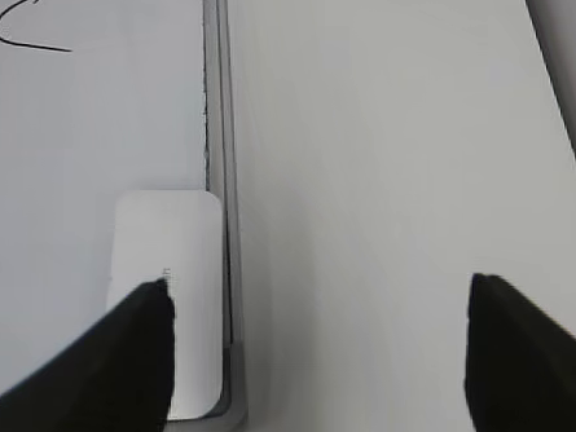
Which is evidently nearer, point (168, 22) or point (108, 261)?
point (108, 261)

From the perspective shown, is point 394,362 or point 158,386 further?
point 394,362

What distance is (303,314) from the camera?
15.05 inches

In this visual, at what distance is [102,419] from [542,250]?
0.381 m

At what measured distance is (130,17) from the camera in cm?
45.7

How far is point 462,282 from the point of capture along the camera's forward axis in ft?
1.310

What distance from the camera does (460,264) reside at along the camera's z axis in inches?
15.92

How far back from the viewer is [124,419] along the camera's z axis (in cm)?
9.4

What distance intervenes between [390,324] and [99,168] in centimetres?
20.4

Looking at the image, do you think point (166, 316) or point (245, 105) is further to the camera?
point (245, 105)

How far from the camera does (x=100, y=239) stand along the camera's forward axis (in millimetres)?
385

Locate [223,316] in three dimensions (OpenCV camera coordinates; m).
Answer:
(-0.037, 0.057, 0.371)

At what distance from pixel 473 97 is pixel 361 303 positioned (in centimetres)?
18.4

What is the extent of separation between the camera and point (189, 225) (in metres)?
0.382

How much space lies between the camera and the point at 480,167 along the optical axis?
1.433ft

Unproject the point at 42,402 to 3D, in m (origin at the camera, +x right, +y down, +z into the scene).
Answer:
(-0.030, 0.022, 0.080)

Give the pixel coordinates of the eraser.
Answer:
(174, 289)

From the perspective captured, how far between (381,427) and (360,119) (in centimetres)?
20.5
